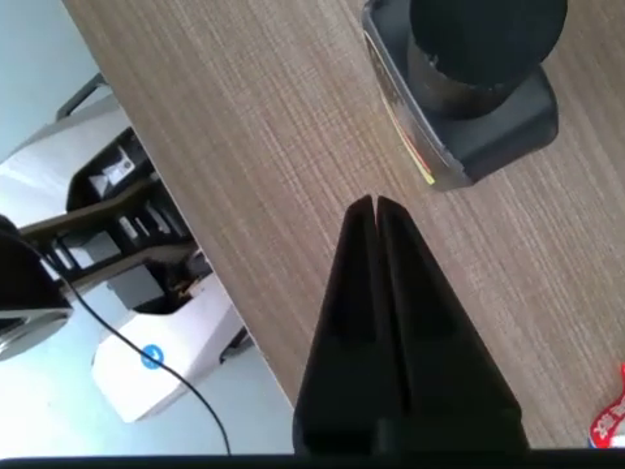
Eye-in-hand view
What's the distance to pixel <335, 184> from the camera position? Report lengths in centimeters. about 22.5 cm
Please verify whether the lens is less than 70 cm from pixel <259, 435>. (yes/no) no
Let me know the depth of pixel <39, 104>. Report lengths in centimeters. about 108.2 cm
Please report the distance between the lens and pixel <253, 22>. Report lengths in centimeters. about 22.6 cm
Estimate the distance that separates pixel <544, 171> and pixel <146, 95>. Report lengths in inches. about 8.5 in
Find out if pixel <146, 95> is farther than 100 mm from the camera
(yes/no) yes
